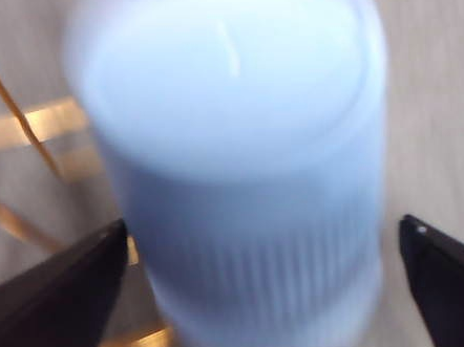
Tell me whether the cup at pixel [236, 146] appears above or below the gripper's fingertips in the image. Above.
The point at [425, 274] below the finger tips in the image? Yes.
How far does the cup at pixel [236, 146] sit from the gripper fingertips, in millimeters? 51mm.
